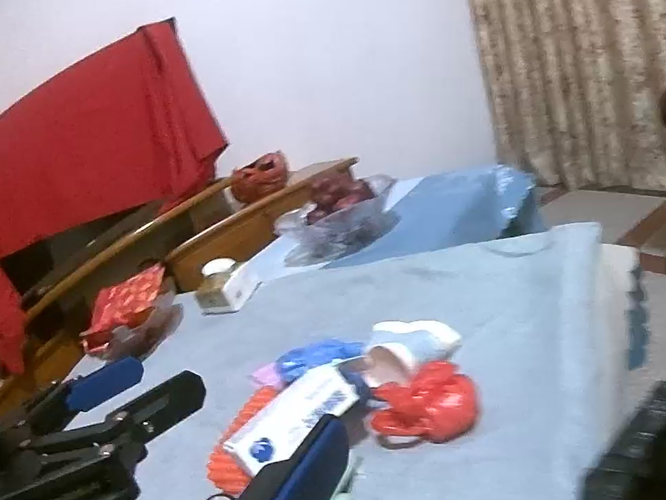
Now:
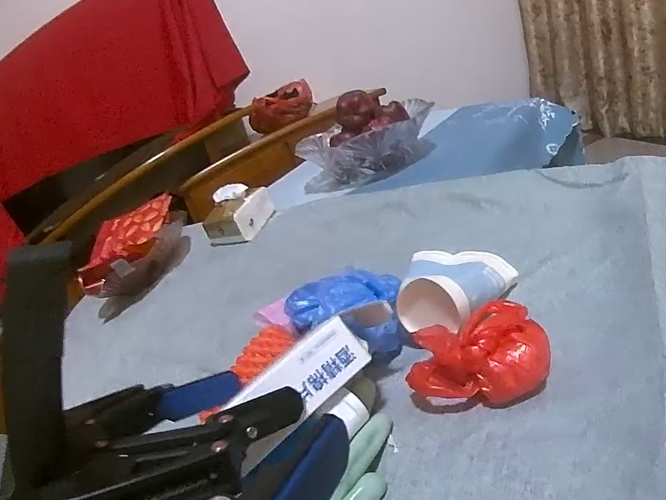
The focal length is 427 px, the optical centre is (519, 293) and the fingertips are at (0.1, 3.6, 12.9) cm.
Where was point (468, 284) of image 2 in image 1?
[416, 349]
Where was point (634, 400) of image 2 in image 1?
[537, 429]
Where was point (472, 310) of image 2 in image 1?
[417, 369]
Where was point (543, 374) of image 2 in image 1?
[472, 415]
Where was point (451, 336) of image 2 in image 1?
[402, 390]
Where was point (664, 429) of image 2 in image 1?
[555, 449]
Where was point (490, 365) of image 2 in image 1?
[430, 411]
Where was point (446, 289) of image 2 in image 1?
[398, 353]
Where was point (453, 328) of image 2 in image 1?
[404, 383]
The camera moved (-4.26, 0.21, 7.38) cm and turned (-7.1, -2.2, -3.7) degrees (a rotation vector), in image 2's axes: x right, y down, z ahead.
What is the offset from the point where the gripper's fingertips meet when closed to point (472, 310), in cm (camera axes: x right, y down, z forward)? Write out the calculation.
Match in image 1: (417, 369)
Lens distortion: too large to triangulate
Estimated depth ~ 28.8 cm
Right of the camera = (x - centre x) * depth / focal length = (472 - 519) * 28.8 / 427 = -3.2 cm
Down from the camera = (y - centre y) * depth / focal length = (310 - 293) * 28.8 / 427 = 1.1 cm
Offset = (right, down, depth) - fingertips = (-3.2, 1.1, 28.8) - (0.1, 3.6, 12.9) = (-3.3, -2.5, 15.9) cm
Between the fingers? no
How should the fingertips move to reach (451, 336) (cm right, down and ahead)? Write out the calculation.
Match in image 1: (402, 390)
Lens distortion: too large to triangulate
Estimated depth ~ 25.1 cm
Right of the camera = (x - centre x) * depth / focal length = (451 - 519) * 25.1 / 427 = -4.0 cm
Down from the camera = (y - centre y) * depth / focal length = (336 - 293) * 25.1 / 427 = 2.5 cm
Offset = (right, down, depth) - fingertips = (-4.0, 2.5, 25.1) - (0.1, 3.6, 12.9) = (-4.1, -1.1, 12.2) cm
Between the fingers? no
